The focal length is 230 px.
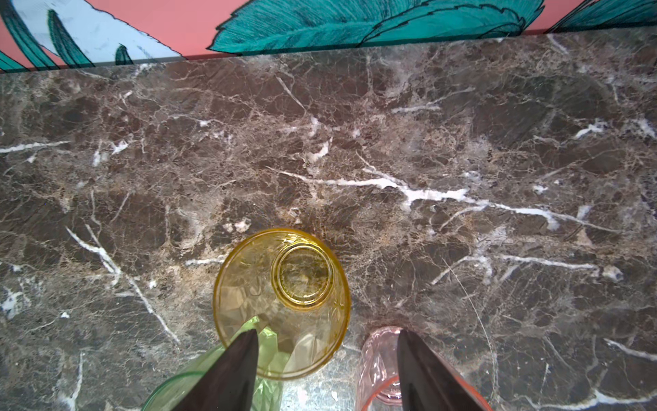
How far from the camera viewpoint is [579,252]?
0.696ft

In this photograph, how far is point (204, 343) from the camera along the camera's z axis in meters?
0.231

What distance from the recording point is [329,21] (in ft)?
0.748

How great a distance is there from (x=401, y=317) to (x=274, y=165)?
7.34 inches

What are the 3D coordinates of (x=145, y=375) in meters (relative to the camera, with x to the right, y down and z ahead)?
(-0.182, 0.154, 0.233)

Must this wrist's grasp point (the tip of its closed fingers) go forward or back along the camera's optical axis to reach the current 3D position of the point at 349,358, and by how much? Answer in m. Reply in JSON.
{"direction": "forward", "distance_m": 0.126}

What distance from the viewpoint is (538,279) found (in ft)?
0.700

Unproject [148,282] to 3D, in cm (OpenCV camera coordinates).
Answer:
(-18.4, 6.8, 23.9)

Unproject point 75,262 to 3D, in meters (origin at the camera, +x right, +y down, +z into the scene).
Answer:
(-0.267, 0.049, 0.246)

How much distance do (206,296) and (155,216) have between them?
9.6 cm

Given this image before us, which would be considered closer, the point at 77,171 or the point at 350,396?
the point at 350,396

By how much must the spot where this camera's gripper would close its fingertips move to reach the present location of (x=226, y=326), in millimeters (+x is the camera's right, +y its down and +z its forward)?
(-60, 15, 47)

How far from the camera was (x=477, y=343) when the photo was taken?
21.4 cm

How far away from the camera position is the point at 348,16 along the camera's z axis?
0.224 metres

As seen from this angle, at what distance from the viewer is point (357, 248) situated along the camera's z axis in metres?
0.226

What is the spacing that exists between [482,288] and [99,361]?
389 mm

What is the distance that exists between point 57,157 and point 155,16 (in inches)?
7.13

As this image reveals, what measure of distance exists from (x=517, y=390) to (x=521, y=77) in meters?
0.276

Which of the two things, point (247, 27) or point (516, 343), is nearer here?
point (516, 343)

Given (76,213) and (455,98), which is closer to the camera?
(455,98)

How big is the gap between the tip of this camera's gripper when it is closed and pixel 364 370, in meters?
0.133

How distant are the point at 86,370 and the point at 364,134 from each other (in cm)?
36.4

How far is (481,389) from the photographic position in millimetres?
211

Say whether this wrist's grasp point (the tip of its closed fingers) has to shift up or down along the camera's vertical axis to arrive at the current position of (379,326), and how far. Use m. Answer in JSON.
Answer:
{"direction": "down", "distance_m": 0.051}

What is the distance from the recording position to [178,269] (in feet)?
0.779
